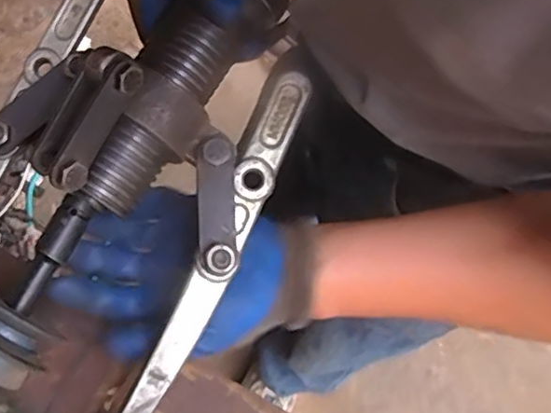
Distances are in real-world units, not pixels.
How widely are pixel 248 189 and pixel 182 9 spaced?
11.5cm

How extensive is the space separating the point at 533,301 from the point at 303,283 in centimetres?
12.7

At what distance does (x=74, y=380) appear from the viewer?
40.0 cm

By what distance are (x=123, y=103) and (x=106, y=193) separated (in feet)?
0.182

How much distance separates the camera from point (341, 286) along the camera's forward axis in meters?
0.410

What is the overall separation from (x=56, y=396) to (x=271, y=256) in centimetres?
17.1

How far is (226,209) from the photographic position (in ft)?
1.179

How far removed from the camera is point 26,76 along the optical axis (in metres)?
0.356

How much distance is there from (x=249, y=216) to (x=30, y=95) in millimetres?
154

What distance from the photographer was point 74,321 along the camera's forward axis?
0.412m

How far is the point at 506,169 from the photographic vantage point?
0.410 meters

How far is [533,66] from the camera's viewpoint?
27.7 cm

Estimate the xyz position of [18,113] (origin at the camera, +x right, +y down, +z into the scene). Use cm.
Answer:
(-15.9, -5.7, 34.5)

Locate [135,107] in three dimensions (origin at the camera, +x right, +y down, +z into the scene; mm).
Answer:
(-80, -57, 332)

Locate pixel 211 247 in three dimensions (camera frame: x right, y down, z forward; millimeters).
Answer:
(-39, 23, 351)

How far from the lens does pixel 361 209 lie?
561mm

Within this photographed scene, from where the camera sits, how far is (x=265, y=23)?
0.381m
